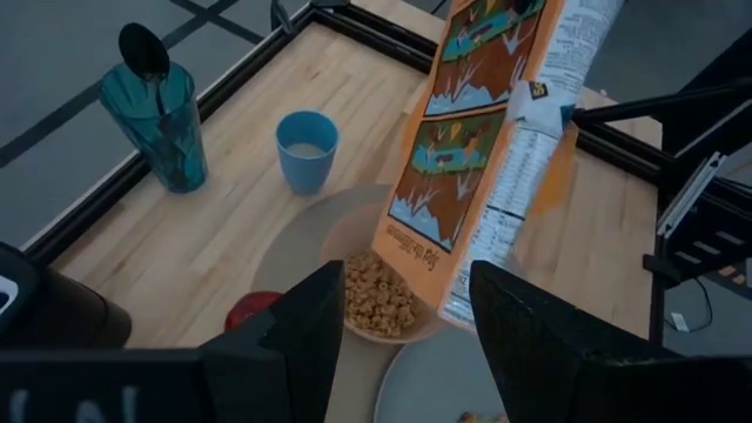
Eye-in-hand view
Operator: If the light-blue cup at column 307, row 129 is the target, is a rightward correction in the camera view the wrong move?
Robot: yes
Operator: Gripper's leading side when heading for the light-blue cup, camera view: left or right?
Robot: left
